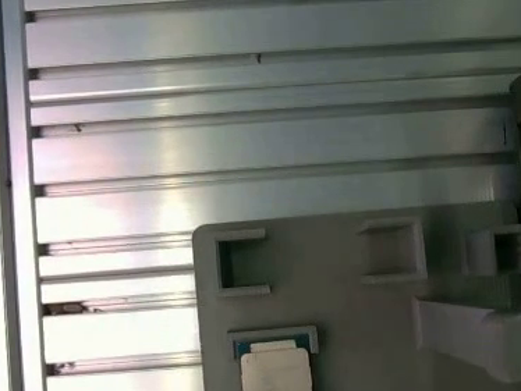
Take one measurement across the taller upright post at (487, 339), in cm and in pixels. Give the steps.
Real span ≈ 2.7 cm
Edge pixels: (485, 371), (490, 309)
Span in pixels = √((490 − 485)² + (371 − 309)²) = 62 px
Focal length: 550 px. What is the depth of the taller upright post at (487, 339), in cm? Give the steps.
Distance = focal length × real span ÷ span in pixels = 550 × 2.7 ÷ 62 = 24.0 cm
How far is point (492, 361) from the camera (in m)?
0.23
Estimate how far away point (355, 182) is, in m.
0.37
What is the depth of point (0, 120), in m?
0.37
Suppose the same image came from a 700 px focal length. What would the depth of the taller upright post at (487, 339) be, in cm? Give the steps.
Distance = focal length × real span ÷ span in pixels = 700 × 2.7 ÷ 62 = 30.5 cm
